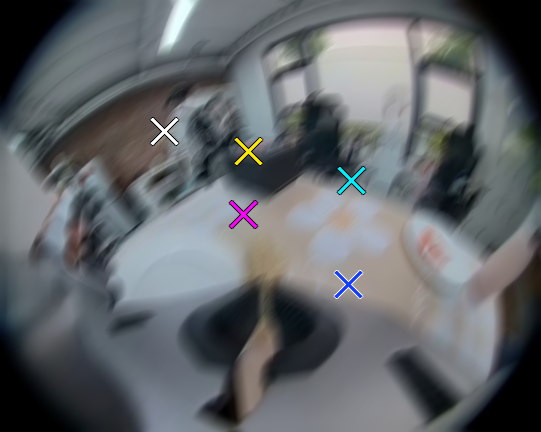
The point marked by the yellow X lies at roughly 0.9ft from the camera.
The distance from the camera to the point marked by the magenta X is 0.9ft.
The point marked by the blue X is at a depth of 0.4ft.
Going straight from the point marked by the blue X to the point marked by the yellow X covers 1.1ft.
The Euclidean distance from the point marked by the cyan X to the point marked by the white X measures 11.9ft.
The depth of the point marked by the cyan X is 5.5ft.
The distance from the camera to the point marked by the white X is 6.3ft.
